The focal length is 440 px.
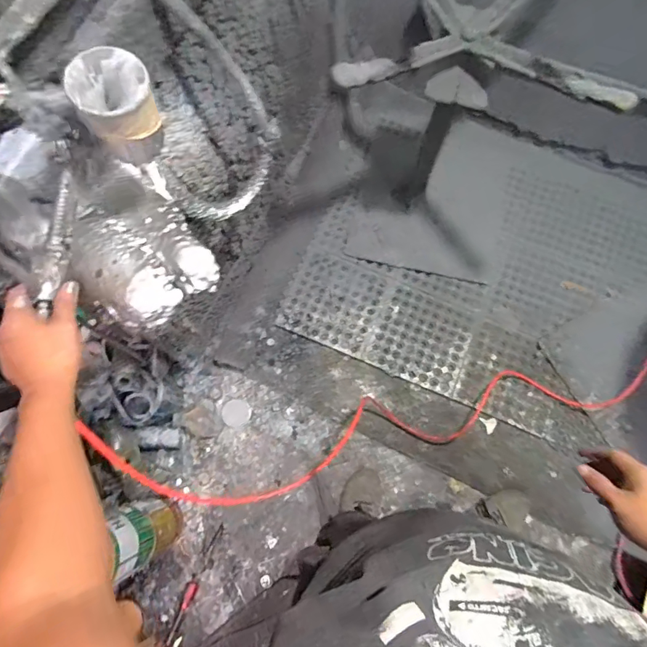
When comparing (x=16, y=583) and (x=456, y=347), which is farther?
(x=456, y=347)

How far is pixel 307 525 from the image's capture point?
131.2cm

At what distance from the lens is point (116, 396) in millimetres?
1137

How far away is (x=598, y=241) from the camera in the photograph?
5.103ft

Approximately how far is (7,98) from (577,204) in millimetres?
1646

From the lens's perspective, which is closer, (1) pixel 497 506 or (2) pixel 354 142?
(1) pixel 497 506

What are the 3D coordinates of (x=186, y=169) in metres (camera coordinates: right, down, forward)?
(-0.238, -0.267, 0.773)

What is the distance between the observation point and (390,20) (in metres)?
1.432

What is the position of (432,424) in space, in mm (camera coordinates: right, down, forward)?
(342, 317, 1391)

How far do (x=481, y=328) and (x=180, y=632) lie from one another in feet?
4.147

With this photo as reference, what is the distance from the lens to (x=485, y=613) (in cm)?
29.6

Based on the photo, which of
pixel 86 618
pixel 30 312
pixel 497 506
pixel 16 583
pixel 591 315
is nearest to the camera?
pixel 86 618

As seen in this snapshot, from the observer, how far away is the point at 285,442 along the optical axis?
1.384 meters

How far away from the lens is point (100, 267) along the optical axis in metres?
0.559

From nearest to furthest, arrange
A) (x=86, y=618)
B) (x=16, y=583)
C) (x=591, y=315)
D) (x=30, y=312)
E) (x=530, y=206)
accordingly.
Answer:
(x=86, y=618) < (x=16, y=583) < (x=30, y=312) < (x=591, y=315) < (x=530, y=206)

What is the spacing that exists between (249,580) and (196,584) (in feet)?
0.496

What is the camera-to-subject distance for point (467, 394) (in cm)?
140.0

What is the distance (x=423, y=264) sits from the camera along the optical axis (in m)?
1.551

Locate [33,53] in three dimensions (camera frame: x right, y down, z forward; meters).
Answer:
(-0.346, -0.322, 0.531)

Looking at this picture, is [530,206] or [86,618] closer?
[86,618]

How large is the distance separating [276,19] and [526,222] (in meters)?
1.062

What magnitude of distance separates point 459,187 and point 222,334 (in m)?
1.000

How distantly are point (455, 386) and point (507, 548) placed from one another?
1.083m
